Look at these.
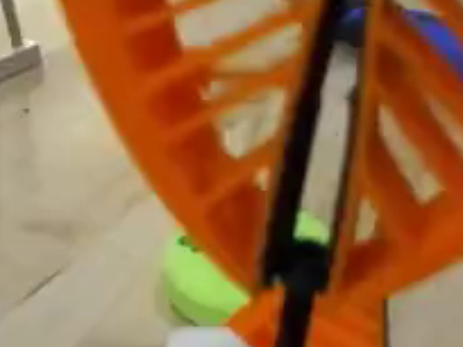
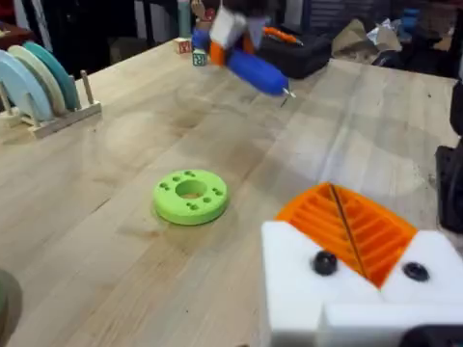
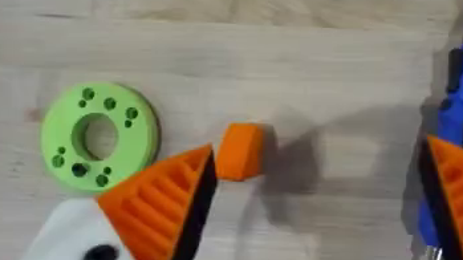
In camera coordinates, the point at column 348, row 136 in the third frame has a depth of 15.2 inches.
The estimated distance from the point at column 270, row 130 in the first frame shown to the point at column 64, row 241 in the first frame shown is 6.4 inches.
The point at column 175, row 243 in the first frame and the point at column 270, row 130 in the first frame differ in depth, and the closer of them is the point at column 175, row 243 in the first frame.
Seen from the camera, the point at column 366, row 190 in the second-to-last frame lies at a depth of 18.2 inches.
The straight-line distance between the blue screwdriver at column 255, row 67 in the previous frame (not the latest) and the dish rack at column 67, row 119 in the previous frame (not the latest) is 12.5 inches.
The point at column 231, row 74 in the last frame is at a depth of 16.0 inches.
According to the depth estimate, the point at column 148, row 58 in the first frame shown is 5.3 inches from the camera.
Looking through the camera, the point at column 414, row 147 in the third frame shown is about 14.8 inches away.
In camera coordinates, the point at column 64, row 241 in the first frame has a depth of 18.7 inches.
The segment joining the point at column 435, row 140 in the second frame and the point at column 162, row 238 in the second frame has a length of 18.8 inches.
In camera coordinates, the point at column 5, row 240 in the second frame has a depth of 14.9 inches.
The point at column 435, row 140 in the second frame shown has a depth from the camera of 22.7 inches.
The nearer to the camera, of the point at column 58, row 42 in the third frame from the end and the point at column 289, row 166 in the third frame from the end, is the point at column 289, row 166 in the third frame from the end.
